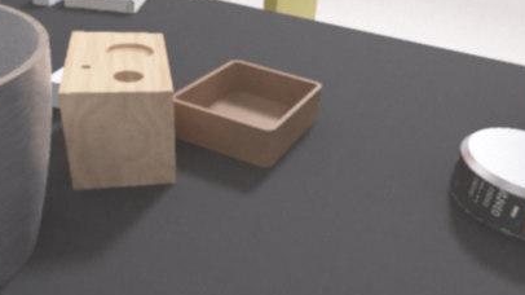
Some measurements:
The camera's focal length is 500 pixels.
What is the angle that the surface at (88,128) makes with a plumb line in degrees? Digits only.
0
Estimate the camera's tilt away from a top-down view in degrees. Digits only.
59
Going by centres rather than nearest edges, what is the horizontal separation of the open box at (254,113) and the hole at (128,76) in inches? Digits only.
3.7
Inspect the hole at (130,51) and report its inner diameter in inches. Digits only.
1.1
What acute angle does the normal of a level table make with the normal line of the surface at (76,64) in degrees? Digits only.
1
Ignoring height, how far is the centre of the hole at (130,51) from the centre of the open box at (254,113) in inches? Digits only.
3.2
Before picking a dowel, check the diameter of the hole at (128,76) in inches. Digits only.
0.7
